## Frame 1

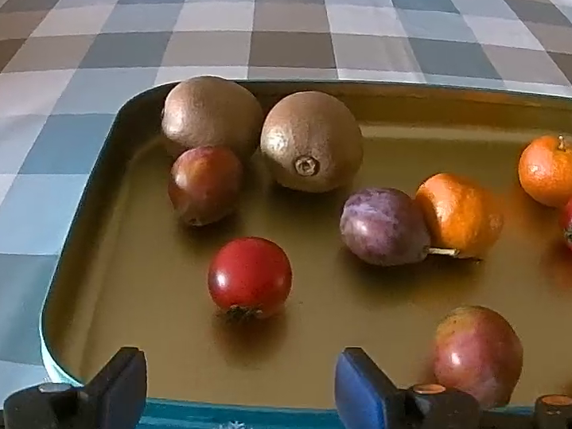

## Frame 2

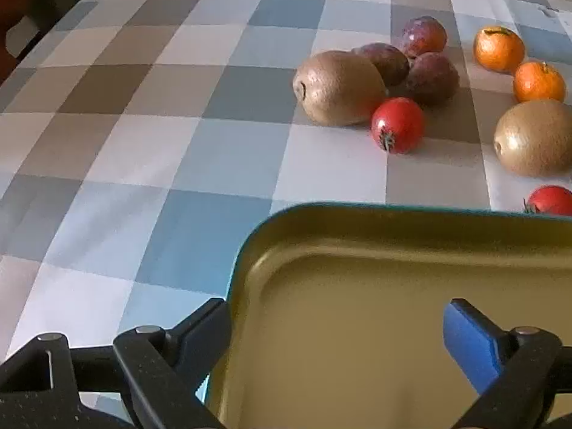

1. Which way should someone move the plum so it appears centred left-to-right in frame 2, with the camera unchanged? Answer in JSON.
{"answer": "left"}
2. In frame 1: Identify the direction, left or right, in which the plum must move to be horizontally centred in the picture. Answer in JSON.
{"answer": "left"}
